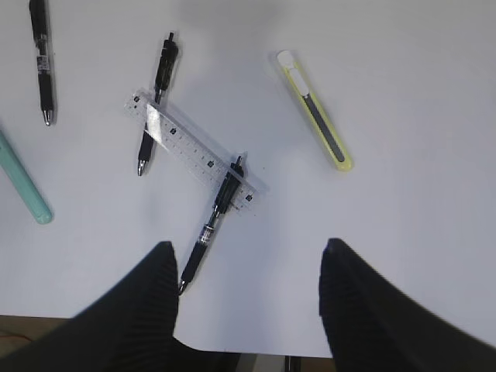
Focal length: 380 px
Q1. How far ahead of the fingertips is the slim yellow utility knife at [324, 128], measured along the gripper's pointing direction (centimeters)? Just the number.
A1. 24.0

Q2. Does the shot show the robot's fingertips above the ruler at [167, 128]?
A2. no

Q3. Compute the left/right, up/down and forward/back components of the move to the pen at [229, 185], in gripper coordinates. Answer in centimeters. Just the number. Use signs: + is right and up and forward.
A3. [-1.1, -8.8, 22.4]

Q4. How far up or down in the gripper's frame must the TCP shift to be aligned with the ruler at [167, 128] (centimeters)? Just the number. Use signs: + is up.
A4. -4.3

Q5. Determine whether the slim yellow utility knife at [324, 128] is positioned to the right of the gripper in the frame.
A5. yes

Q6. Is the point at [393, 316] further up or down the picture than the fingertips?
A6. down

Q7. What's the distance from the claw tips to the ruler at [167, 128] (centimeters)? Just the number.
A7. 27.4

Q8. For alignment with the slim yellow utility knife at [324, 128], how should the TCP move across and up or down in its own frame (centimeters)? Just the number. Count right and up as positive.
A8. [7.8, -3.7]

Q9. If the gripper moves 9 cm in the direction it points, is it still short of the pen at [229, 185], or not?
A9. yes

